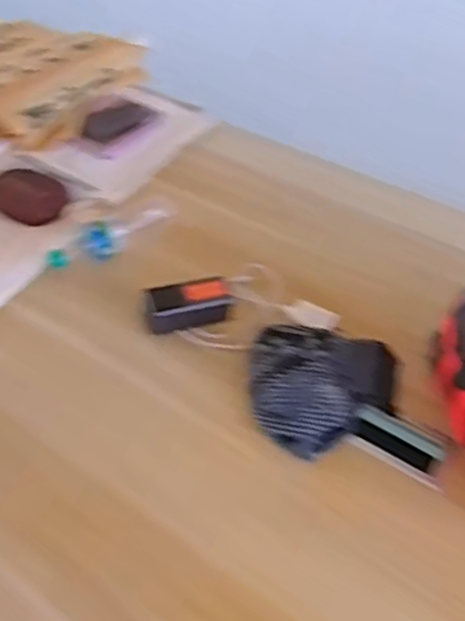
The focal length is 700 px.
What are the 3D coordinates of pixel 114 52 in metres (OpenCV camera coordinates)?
(-0.249, -0.546, 1.402)

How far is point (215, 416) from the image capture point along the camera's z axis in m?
0.990

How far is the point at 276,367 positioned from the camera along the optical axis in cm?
95.0

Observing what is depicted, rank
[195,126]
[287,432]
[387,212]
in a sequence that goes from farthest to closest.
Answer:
1. [195,126]
2. [387,212]
3. [287,432]

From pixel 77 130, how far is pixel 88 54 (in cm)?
20.6

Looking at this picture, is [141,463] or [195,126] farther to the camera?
[195,126]

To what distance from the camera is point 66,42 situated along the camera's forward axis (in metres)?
1.396

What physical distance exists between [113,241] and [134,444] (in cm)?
32.7

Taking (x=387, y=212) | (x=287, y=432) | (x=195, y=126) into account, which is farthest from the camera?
(x=195, y=126)

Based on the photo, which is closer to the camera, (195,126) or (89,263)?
(89,263)

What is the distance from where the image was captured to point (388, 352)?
999mm

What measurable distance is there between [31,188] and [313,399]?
2.022 feet

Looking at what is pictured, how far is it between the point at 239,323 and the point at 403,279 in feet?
0.818

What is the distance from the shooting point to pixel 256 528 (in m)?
0.972

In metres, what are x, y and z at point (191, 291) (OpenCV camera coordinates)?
(-0.060, -0.030, 1.015)

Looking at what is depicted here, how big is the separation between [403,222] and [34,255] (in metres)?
0.581

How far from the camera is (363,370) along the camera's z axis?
3.175 ft

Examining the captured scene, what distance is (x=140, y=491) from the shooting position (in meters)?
0.953

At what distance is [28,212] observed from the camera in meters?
1.168

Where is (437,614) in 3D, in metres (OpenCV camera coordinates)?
(0.240, 0.352, 0.922)

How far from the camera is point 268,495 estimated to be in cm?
97.7

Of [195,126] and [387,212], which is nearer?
[387,212]

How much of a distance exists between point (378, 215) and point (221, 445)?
16.63 inches
